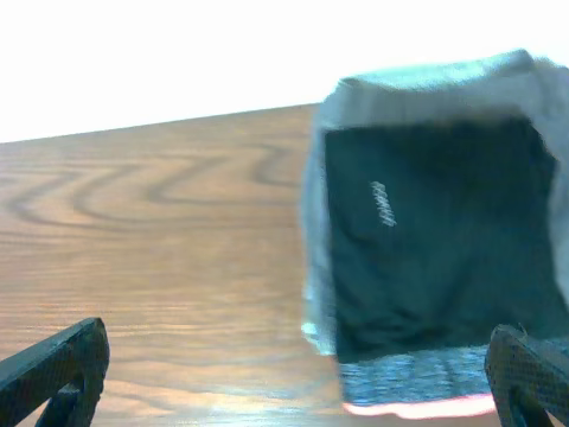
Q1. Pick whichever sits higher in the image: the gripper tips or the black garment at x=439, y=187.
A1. the black garment at x=439, y=187

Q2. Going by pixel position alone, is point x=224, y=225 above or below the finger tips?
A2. above

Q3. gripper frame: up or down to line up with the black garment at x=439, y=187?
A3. down

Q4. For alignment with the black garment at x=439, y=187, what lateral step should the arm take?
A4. right: 124 mm

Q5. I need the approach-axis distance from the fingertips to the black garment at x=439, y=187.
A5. 249 mm

